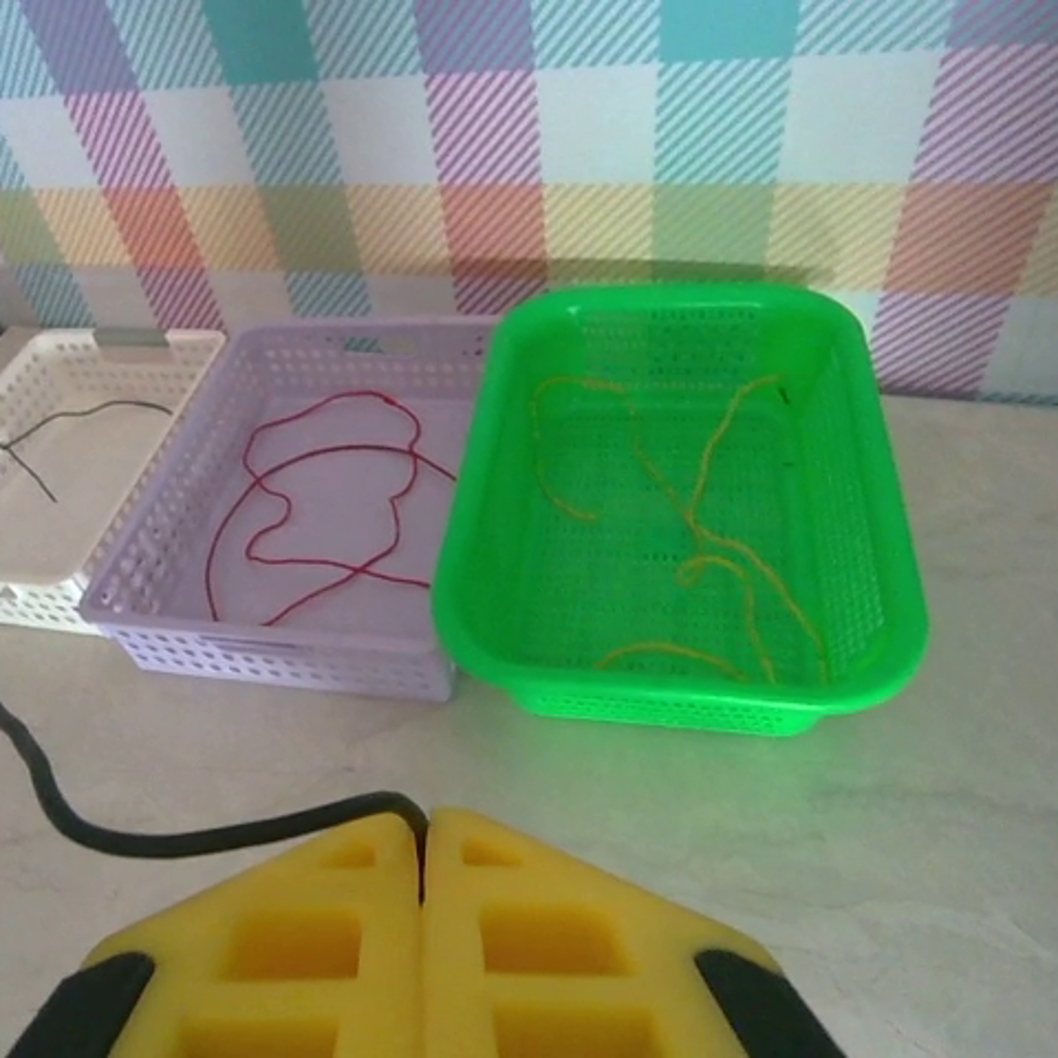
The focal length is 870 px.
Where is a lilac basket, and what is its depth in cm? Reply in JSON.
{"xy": [364, 640], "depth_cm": 51.8}
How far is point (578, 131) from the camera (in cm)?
65.0
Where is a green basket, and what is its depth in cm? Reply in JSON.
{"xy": [571, 600], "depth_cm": 60.6}
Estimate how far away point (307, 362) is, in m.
0.788
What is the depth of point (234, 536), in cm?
70.7
